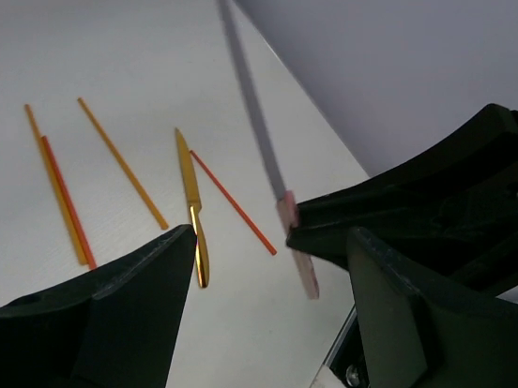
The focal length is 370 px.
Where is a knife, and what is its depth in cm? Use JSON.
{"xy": [189, 175], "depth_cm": 48.2}
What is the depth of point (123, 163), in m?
0.435
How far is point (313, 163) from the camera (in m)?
0.636
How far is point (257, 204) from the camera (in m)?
0.535
